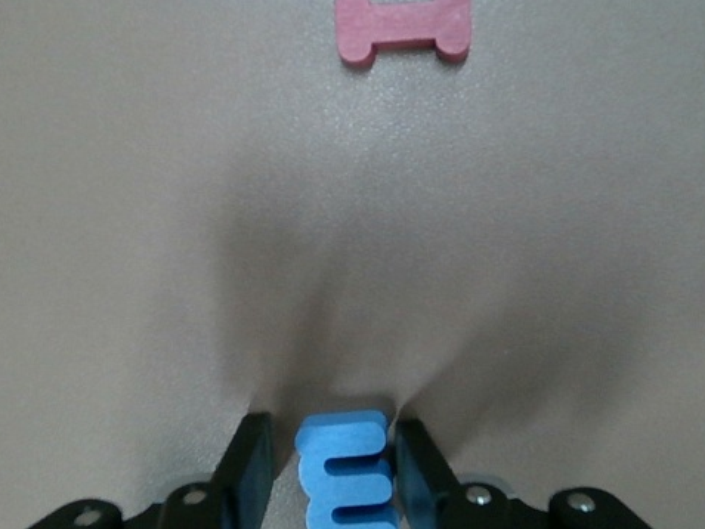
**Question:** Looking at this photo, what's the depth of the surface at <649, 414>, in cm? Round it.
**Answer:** 15

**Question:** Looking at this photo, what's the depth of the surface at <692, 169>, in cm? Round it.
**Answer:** 14

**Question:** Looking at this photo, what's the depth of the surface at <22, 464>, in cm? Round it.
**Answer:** 17

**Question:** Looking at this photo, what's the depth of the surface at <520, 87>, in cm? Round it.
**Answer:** 14

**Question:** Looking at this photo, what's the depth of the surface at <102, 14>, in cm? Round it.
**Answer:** 14

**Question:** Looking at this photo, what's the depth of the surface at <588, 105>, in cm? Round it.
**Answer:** 14

